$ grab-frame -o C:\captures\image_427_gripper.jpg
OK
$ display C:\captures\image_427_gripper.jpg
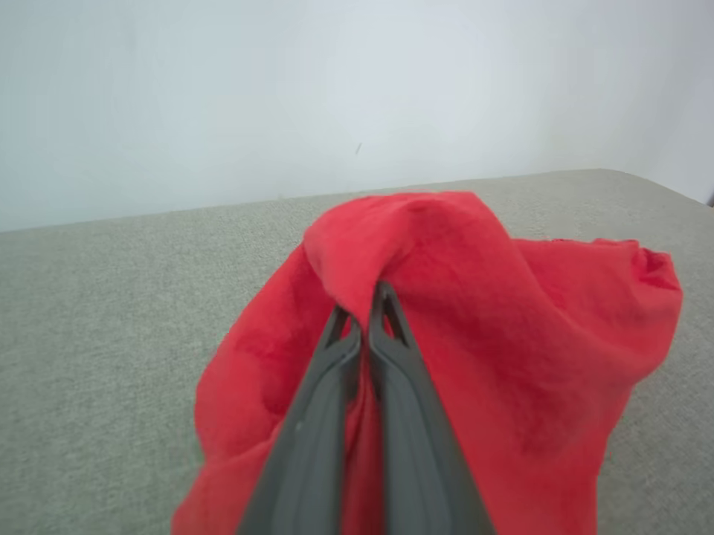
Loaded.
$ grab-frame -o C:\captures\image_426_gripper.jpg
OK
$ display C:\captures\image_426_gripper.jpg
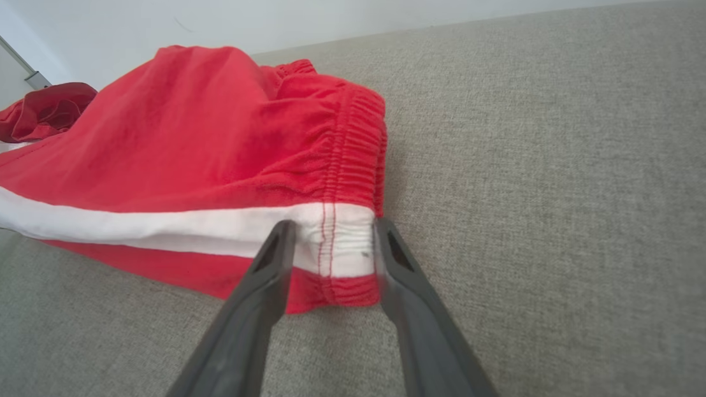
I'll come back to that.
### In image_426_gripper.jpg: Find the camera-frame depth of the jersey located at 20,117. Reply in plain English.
About 32.0 centimeters.

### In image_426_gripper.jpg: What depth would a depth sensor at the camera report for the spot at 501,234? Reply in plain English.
It's roughly 11.3 centimeters from the lens.

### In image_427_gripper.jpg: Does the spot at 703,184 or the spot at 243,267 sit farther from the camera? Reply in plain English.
Farther: the spot at 703,184

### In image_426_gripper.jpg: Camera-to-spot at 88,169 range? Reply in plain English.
Roughly 16.7 centimeters.

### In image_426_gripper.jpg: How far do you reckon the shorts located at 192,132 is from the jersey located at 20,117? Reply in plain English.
Straight line: 32.2 centimeters.

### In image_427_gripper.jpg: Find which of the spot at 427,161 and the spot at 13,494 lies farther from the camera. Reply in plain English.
The farther one is the spot at 427,161.

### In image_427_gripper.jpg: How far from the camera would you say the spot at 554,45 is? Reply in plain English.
That's 57.9 centimeters.

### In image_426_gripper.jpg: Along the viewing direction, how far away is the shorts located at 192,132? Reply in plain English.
Close to 16.2 centimeters.

